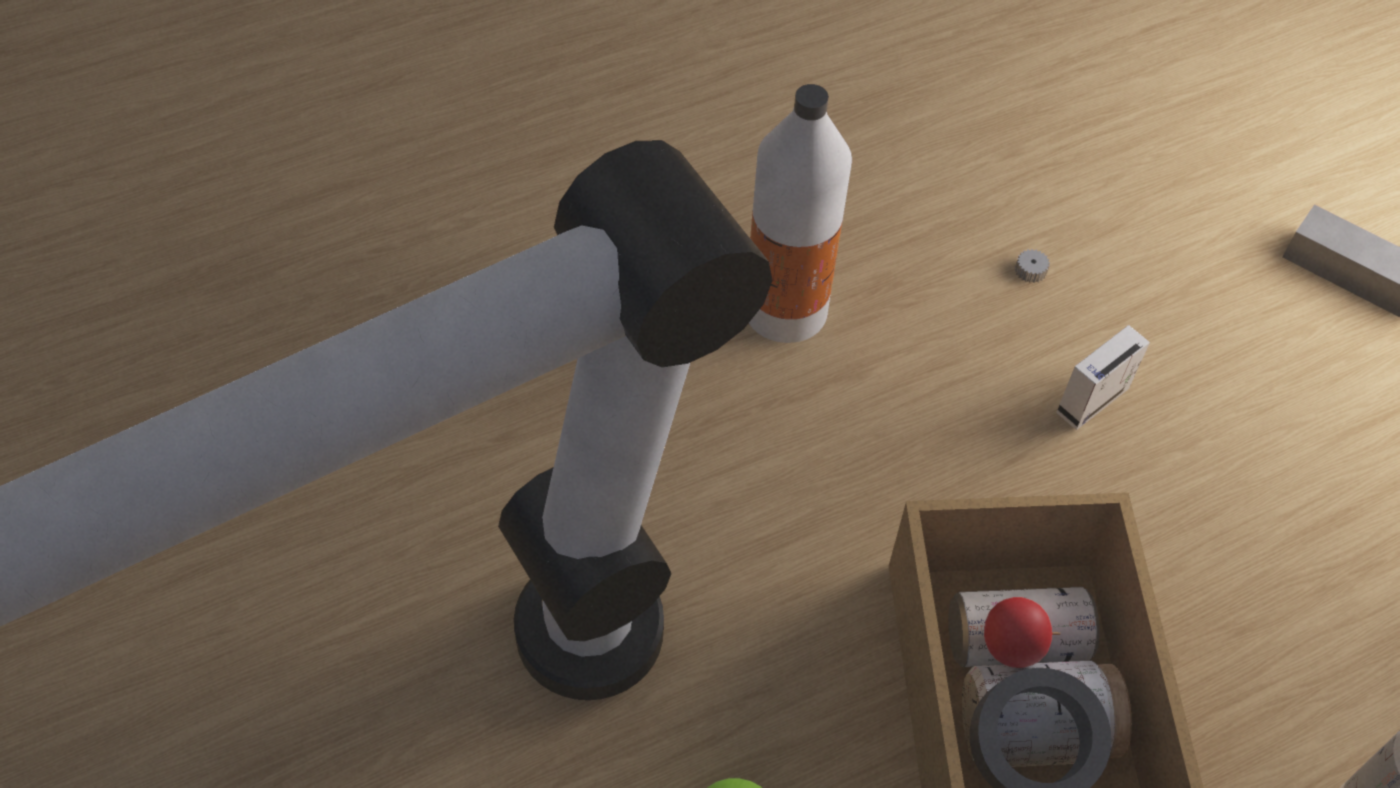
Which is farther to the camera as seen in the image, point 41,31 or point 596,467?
point 41,31

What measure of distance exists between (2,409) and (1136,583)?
3.599 feet

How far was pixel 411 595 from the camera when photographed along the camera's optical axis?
4.674 ft

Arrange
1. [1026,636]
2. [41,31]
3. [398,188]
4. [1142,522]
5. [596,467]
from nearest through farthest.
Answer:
1. [596,467]
2. [1026,636]
3. [1142,522]
4. [398,188]
5. [41,31]

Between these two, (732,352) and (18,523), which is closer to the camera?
(18,523)

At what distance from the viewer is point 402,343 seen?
0.955m

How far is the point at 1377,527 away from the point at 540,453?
819 mm

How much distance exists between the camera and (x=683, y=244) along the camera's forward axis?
3.148 feet

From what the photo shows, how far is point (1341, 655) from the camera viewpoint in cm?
141.7

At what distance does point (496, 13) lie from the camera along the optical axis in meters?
1.871

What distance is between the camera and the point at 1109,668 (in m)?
1.320

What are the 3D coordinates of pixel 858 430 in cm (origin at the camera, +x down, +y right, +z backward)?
(3.7, 15.9, -154.3)

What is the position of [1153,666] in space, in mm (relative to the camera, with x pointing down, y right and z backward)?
(229, 381, -1292)

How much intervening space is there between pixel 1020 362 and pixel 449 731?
2.257ft

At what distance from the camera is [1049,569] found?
57.33 inches

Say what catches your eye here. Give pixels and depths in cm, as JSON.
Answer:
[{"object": "box", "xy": [1102, 377], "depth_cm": 148.8}]

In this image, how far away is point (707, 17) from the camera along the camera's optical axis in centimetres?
187.8

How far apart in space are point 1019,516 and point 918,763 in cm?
23.5
